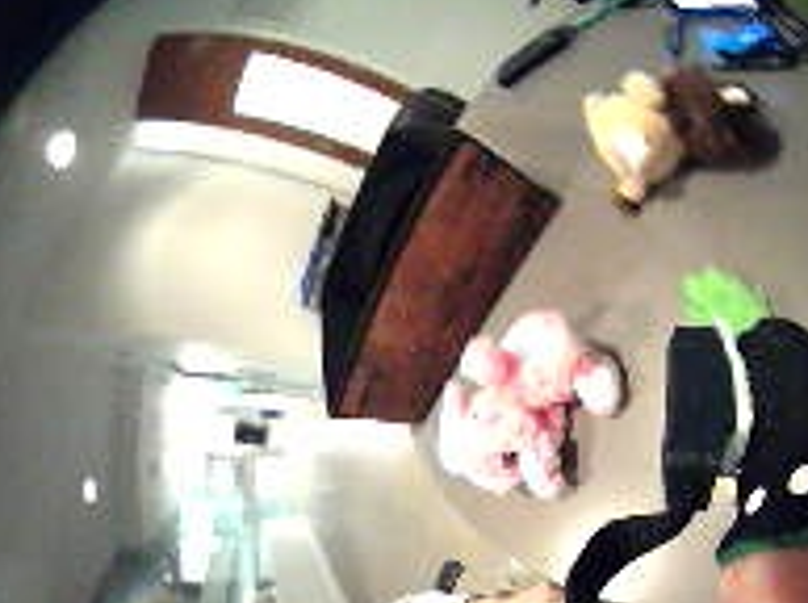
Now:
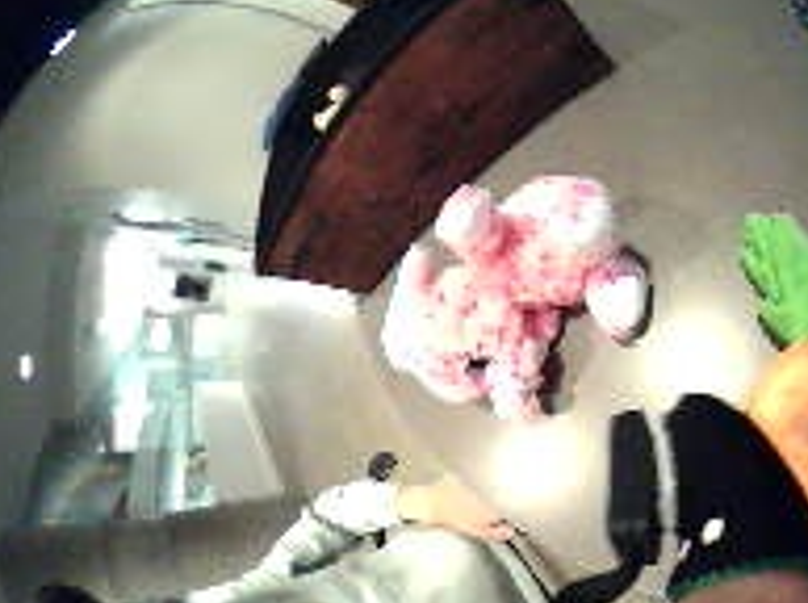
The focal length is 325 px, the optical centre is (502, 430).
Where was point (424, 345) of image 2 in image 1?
moved
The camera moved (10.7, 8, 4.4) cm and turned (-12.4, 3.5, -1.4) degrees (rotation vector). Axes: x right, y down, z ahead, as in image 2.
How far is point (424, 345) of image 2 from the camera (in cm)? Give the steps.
Same point in image 1: it moved, so can't triangulate
Estimated depth ≈ 17.4 cm
